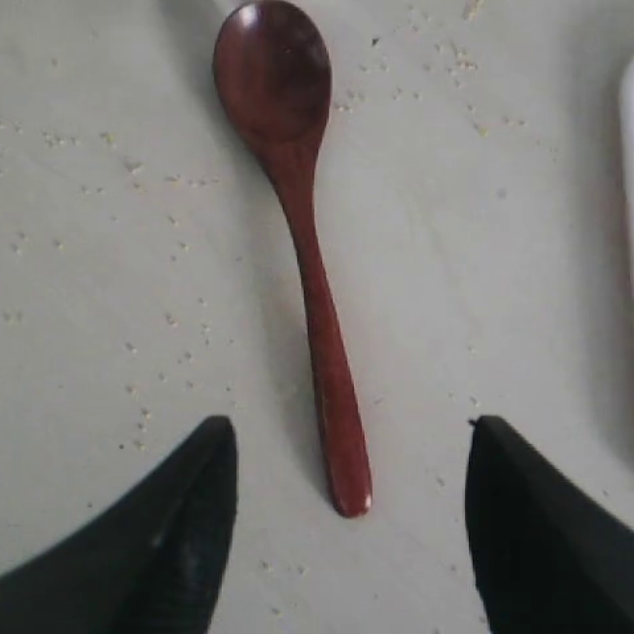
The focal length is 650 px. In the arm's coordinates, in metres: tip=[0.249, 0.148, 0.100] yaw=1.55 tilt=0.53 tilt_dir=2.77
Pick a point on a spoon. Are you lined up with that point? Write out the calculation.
Spoon: at (272, 71)
Going straight down, the gripper lands at: (289, 422)
Error right in the picture ≈ -0.011 m
Error up in the picture ≈ 0.120 m
Picture right, in the arm's axes = (cos(yaw), sin(yaw)) = (cos(1.55), sin(1.55)) = (0.021, 1.000)
Picture up, in the arm's axes = (-sin(yaw), cos(yaw)) = (-1.000, 0.021)
Move = error right × picture right + error up × picture up = -0.011 × (0.021, 1.000) + 0.120 × (-1.000, 0.021) = (-0.120, -0.008) m
New position = tip + move = (0.249, 0.148) + (-0.120, -0.008) = (0.129, 0.140) m
Distance to move = √((-0.120)² + (-0.008)²) = 0.120 m
Lined up (within 0.02 m)? 0.120 ≥ 0.02, so no
